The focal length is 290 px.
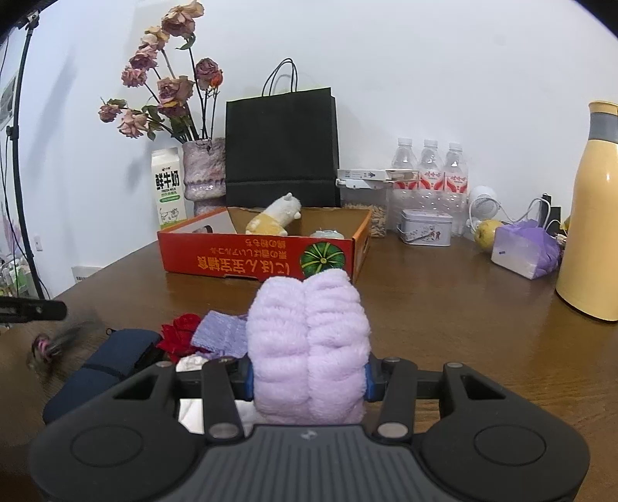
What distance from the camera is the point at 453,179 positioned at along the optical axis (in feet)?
1.854

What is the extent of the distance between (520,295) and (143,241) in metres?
1.039

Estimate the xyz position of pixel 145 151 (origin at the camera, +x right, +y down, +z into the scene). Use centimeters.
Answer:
(-52.1, -40.6, 73.9)

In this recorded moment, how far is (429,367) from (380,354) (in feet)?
0.153

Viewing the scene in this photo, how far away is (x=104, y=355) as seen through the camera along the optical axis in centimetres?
19.9

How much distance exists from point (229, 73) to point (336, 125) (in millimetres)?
345

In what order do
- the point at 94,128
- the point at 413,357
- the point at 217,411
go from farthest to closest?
the point at 94,128 > the point at 413,357 > the point at 217,411

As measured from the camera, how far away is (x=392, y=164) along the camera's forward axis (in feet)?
2.069

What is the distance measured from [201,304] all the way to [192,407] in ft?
0.657

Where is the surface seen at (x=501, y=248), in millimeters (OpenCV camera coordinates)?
(340, -53, 425)

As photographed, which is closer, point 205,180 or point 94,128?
point 205,180

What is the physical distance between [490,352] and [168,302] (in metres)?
0.388

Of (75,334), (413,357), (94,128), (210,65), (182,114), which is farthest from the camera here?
(94,128)

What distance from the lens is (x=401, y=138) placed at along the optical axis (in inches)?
22.64

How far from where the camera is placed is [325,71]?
56.9cm

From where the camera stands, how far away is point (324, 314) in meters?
0.109

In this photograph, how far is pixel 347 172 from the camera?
0.574 meters

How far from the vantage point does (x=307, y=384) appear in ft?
0.321

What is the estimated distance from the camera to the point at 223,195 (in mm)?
640

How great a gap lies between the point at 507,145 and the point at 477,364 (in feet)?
2.044

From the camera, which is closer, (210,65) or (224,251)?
(224,251)

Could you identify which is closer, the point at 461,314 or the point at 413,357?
the point at 413,357

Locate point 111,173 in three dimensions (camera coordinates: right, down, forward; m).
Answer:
(-0.708, -0.375, 0.795)
